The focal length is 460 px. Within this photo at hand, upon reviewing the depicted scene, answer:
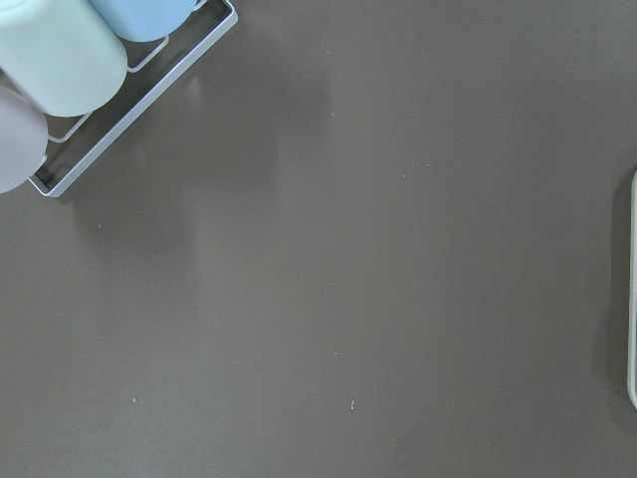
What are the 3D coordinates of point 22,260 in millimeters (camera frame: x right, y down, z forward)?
(-258, 16, 402)

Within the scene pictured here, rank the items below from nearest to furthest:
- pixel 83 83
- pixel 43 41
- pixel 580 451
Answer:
pixel 43 41 < pixel 83 83 < pixel 580 451

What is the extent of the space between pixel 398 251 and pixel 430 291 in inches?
1.63

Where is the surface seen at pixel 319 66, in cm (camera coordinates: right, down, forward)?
(0.1, -14.7, 38.7)

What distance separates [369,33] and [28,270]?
356 millimetres

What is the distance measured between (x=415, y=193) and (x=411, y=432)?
194 mm

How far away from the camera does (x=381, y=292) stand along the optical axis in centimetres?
38.0

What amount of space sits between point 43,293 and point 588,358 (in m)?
0.457

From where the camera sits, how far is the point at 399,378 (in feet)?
1.238

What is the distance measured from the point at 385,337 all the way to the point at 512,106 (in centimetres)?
21.4

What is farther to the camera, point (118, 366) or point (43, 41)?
point (118, 366)

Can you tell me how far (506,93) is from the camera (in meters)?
0.376

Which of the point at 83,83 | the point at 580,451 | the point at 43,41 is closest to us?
the point at 43,41

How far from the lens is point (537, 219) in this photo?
1.221 ft

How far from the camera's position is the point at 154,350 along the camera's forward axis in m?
0.392

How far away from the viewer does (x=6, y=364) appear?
0.401 m

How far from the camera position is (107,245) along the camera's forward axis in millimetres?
397

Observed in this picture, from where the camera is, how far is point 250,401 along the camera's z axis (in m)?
0.386

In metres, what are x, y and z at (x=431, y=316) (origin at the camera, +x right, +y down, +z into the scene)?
(0.091, 0.061, 0.377)

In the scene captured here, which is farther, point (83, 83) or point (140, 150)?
point (140, 150)

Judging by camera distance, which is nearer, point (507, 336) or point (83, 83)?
point (83, 83)

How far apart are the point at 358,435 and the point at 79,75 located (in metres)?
0.332

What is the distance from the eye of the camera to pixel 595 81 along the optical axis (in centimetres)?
37.1
